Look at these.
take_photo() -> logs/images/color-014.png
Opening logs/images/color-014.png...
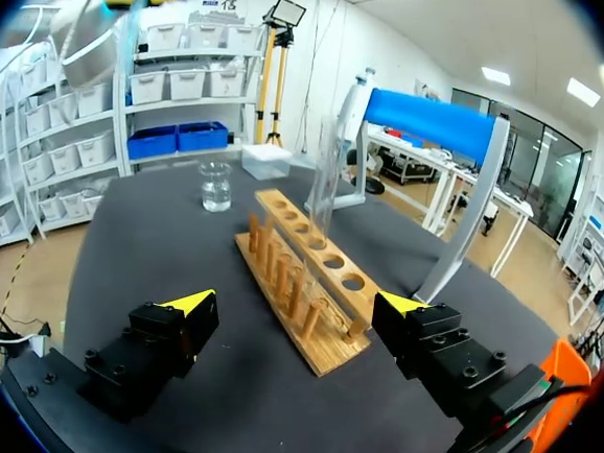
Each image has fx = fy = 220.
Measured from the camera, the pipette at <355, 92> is 1.0 feet away.
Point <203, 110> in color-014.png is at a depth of 6.1 feet.
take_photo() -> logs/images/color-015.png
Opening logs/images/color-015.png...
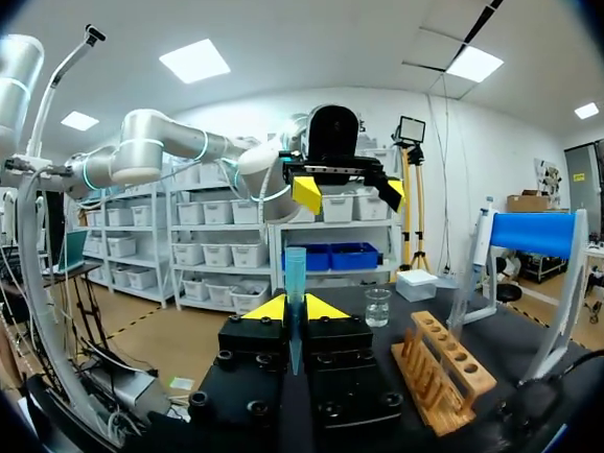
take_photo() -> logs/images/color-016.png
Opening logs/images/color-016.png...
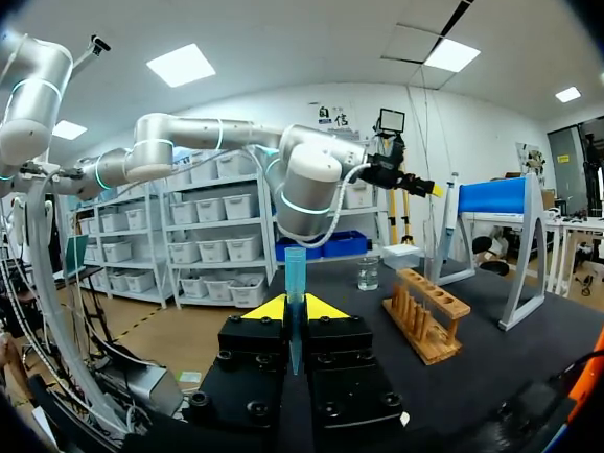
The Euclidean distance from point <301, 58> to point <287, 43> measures 1.0 feet.
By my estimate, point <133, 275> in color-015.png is 7.2 feet from the camera.
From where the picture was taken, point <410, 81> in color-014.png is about 10.1 feet away.
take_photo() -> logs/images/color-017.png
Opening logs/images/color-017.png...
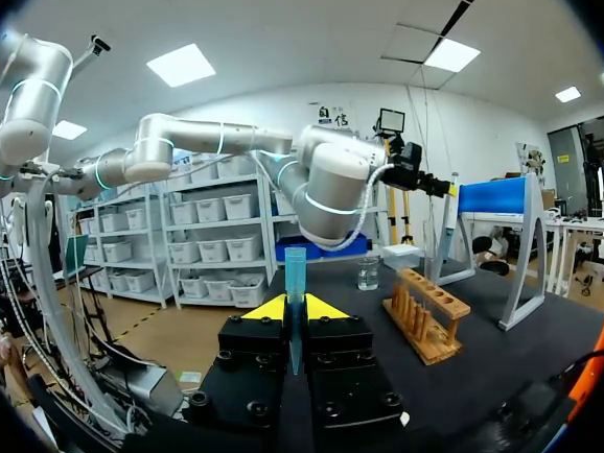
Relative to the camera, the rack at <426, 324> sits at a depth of 0.9 feet.
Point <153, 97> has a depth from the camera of 6.6 feet.
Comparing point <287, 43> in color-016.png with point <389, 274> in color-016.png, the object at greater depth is point <287, 43> in color-016.png.
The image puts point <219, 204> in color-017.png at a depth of 6.9 feet.
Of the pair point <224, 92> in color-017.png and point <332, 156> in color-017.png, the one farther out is point <224, 92> in color-017.png.
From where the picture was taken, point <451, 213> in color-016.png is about 1.5 feet away.
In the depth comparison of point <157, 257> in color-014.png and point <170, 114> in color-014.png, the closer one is point <157, 257> in color-014.png.
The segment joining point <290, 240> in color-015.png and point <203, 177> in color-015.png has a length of 3.9 feet.
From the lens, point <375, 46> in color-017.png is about 5.4 feet away.
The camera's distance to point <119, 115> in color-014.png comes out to 3.5 feet.
